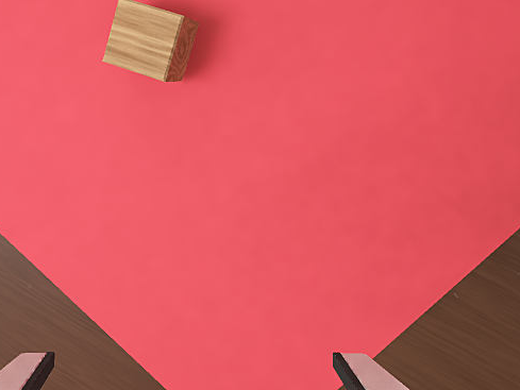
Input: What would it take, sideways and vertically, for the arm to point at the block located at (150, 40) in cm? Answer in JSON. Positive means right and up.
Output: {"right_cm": -1.9, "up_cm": 10.5}
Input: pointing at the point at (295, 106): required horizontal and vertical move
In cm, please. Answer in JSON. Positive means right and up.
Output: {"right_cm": 4.7, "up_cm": 7.8}
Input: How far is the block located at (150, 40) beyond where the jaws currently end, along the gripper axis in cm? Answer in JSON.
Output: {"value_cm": 6.2}
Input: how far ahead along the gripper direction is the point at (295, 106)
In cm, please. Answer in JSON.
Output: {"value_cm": 8.0}
